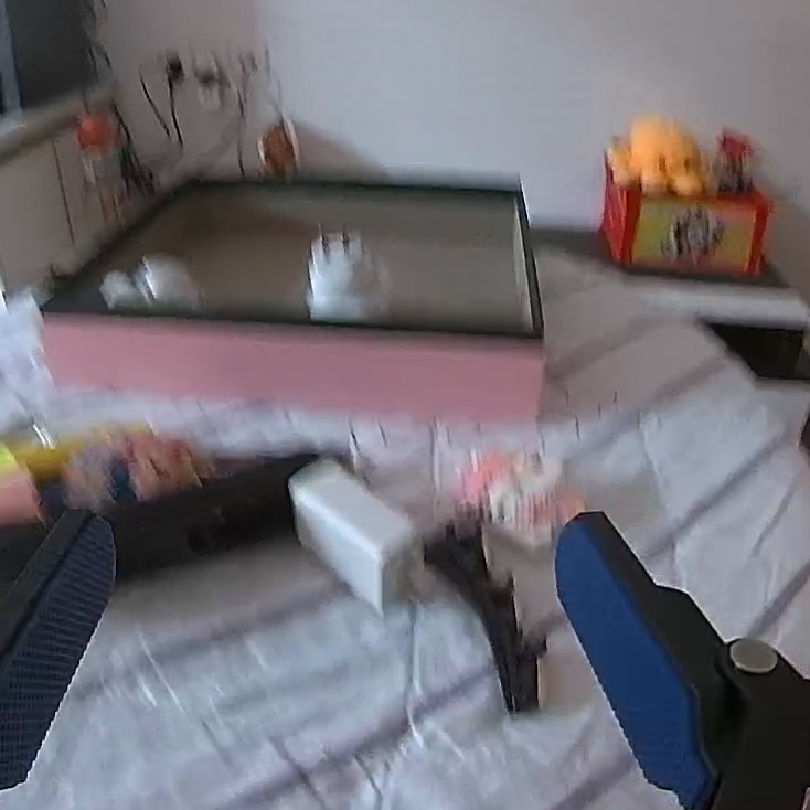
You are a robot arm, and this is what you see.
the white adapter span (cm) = 6.6
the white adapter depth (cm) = 23.7
